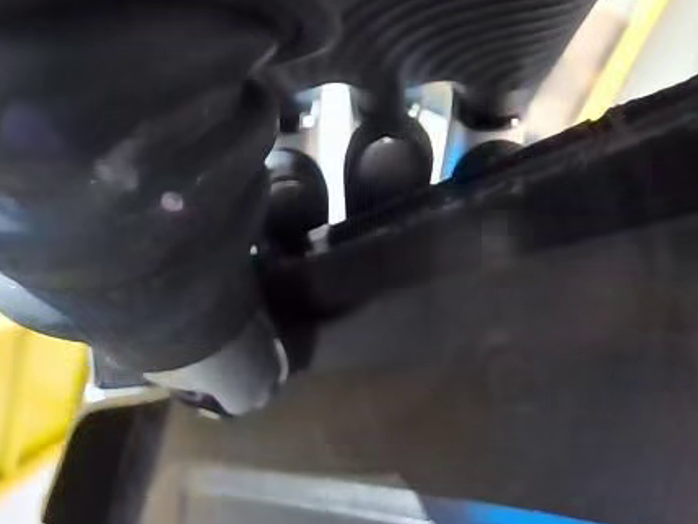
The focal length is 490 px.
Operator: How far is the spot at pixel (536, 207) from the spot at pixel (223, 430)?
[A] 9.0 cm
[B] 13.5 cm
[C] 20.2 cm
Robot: A
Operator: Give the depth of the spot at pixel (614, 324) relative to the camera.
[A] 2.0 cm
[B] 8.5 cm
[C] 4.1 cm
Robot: B
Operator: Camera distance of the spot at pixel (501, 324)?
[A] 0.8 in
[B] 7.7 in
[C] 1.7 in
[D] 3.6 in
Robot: D
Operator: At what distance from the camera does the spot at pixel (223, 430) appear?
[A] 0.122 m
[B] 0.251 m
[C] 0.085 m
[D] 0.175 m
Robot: A
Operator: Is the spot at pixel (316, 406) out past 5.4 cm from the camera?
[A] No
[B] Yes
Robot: B
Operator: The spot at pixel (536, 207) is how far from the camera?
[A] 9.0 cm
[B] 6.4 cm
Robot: A
